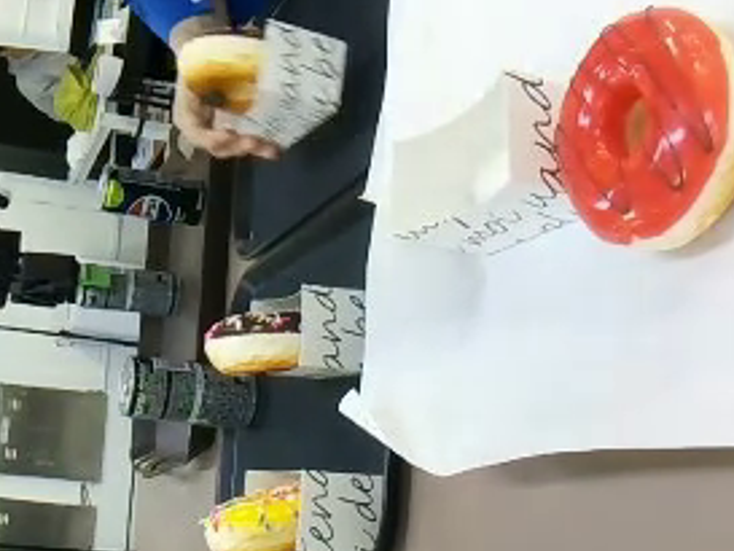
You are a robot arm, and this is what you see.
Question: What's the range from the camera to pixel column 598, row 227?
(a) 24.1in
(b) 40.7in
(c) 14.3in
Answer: c

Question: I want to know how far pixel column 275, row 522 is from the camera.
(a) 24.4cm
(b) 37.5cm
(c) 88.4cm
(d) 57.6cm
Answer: d

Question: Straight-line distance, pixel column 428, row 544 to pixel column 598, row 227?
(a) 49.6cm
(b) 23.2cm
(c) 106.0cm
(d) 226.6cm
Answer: b

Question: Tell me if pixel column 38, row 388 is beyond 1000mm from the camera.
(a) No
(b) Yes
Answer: b

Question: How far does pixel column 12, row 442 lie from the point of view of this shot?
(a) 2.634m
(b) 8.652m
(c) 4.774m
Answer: a

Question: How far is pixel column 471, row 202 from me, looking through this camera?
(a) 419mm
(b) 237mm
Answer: a

